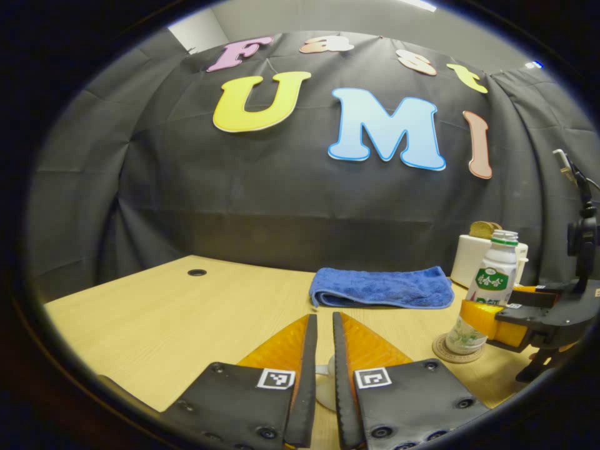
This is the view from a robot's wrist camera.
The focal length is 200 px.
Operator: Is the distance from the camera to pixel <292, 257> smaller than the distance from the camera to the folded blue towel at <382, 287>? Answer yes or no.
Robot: No
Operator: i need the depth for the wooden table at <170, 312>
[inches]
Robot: Roughly 10.9 inches
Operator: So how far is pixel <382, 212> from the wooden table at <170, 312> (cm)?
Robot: Roughly 59.5 centimeters
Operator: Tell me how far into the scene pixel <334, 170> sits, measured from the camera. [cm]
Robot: Roughly 56.0 centimeters
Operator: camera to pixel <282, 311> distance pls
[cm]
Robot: Roughly 35.4 centimeters
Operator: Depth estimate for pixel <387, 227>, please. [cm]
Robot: Roughly 54.1 centimeters
